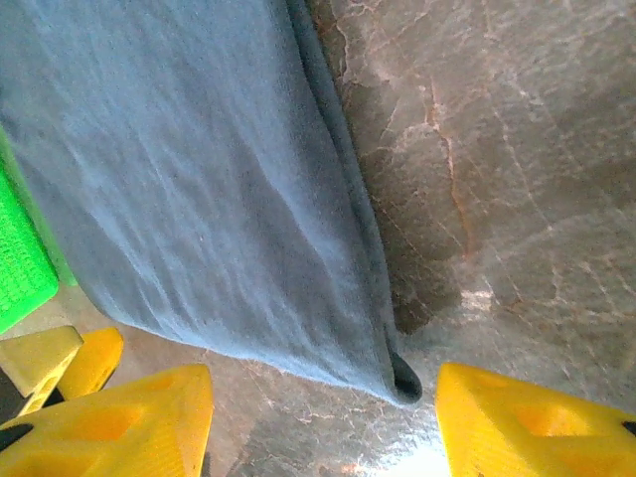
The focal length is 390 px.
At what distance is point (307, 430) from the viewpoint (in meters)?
0.20

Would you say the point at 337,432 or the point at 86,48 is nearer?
the point at 86,48

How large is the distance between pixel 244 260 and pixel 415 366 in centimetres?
6.7

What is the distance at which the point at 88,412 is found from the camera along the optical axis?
0.230 feet

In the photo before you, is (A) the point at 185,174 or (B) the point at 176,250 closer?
(A) the point at 185,174

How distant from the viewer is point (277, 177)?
0.354 feet

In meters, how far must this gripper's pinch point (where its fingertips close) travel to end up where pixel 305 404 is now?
0.10

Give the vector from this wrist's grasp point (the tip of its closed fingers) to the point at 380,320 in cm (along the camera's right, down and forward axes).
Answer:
(1.6, -1.1, 1.5)

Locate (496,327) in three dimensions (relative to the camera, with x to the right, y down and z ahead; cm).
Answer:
(4.4, 2.3, 9.7)

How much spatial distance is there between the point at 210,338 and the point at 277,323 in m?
0.05

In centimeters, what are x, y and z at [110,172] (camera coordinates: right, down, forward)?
(-9.9, -2.9, 18.0)

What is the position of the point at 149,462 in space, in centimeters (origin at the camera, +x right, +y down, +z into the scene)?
(-2.8, 3.7, 6.3)

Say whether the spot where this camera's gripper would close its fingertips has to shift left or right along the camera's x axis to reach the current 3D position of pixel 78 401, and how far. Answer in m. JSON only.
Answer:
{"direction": "left", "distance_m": 0.046}

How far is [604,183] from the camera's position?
69 millimetres

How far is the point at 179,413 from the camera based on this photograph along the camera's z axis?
75 mm

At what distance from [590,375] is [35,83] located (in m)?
0.26

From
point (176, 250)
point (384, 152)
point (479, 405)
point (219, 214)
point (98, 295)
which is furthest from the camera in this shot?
point (98, 295)

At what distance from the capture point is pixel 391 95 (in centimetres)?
8.8

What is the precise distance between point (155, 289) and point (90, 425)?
12.6 centimetres

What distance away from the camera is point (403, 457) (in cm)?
15.0

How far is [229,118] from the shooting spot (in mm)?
116

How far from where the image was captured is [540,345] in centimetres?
9.1

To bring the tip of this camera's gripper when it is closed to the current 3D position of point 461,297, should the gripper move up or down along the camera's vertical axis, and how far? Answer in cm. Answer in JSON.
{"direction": "up", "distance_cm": 1.9}

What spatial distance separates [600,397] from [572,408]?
0.03 meters

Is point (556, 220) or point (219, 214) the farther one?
point (219, 214)

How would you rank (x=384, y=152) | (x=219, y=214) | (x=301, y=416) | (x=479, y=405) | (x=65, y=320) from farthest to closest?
1. (x=65, y=320)
2. (x=301, y=416)
3. (x=219, y=214)
4. (x=384, y=152)
5. (x=479, y=405)

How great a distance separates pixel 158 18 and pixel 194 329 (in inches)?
4.87
